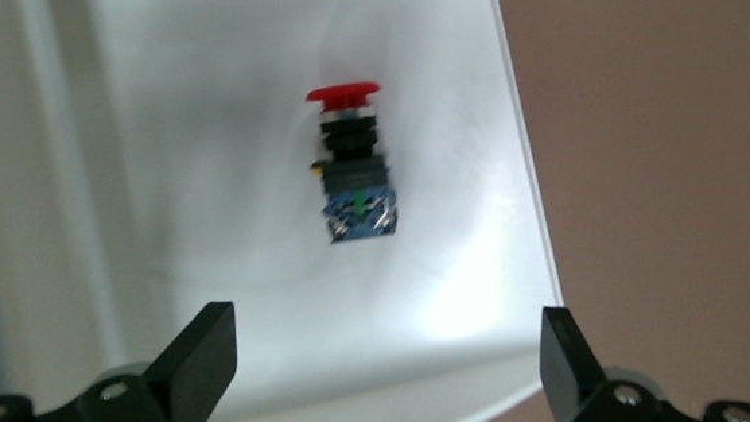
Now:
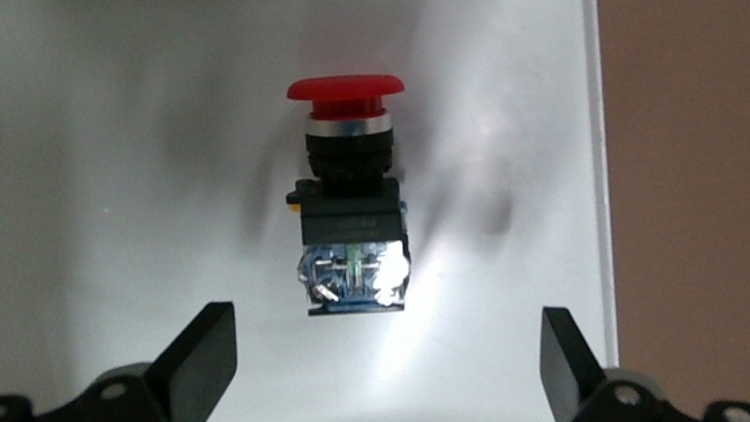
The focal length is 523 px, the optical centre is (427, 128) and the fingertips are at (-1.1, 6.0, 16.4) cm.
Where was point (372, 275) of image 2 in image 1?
[371, 213]
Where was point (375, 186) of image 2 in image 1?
[367, 152]
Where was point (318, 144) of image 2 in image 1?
[328, 128]
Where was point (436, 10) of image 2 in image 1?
[399, 42]
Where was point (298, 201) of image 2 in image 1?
[319, 166]
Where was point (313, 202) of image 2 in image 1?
[328, 165]
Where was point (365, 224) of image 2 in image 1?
[363, 176]
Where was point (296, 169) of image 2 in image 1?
[316, 155]
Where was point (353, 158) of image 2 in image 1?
[351, 133]
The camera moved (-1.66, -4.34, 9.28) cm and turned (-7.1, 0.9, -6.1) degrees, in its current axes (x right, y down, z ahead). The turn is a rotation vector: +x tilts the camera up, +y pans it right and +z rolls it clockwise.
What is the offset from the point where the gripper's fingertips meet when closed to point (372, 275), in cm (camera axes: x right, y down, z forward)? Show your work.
Match in image 1: (371, 213)
Lens distortion: small
Without the rotation = (371, 213) rotated by (7.1, -0.9, 6.1) degrees = (358, 141)
Shift in y = 141 - 275 = -134 px
Pixels from centre = 141 - 128 = 13 px
Depth = (focal length * move down - pixels from centre * move ahead) / shift = (523 * (-4.34) - 13 * 9.28) / (-134) = (-2269.82 - 120.64) / (-134) = -2390.46 / (-134) = 17.8 cm
Right of the camera = (x - centre x) * depth / focal length = (372 - 427) * 17.8 / 523 = -1.9 cm
Down from the camera = (y - centre y) * depth / focal length = (275 - 128) * 17.8 / 523 = 5.0 cm
Offset = (right, down, depth) - fingertips = (-1.9, 5.0, 17.8) - (-1.1, 6.0, 16.4) = (-0.8, -1.0, 1.4) cm
Would closing now pinch that exact spot? no
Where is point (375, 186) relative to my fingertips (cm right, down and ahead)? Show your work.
Match in image 1: (367, 152)
Lens distortion: small
Without the rotation = (367, 152) rotated by (7.1, -0.9, 6.1) degrees = (360, 80)
Shift in y = 80 - 186 = -106 px
Pixels from centre = 80 - 128 = -48 px
Depth = (focal length * move down - pixels from centre * move ahead) / shift = (523 * (-4.34) - (-48) * 9.28) / (-106) = (-2269.82 - (-445.44)) / (-106) = -1824.38 / (-106) = 17.2 cm
Right of the camera = (x - centre x) * depth / focal length = (375 - 427) * 17.2 / 523 = -1.7 cm
Down from the camera = (y - centre y) * depth / focal length = (186 - 128) * 17.2 / 523 = 1.9 cm
Offset = (right, down, depth) - fingertips = (-1.7, 1.9, 17.2) - (-1.1, 6.0, 16.4) = (-0.6, -4.1, 0.8) cm
Would closing now pinch that exact spot? no
